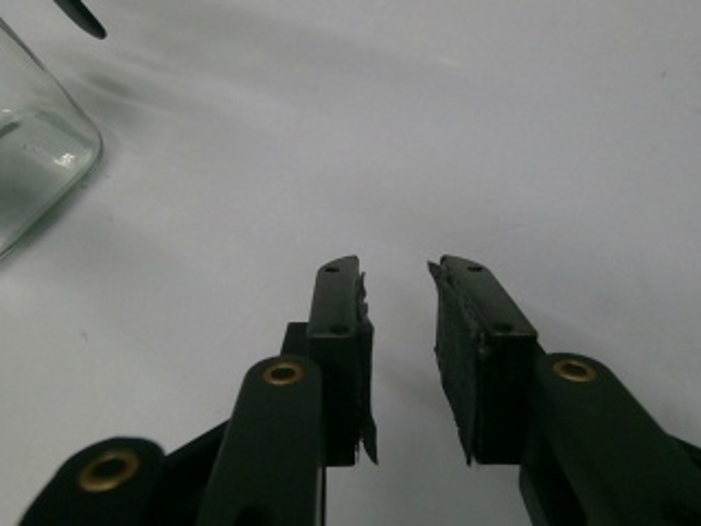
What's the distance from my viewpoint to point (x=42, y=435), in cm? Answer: around 14.0 cm
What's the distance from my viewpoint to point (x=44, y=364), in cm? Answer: around 15.0 cm
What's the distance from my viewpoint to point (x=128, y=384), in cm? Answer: around 14.3 cm
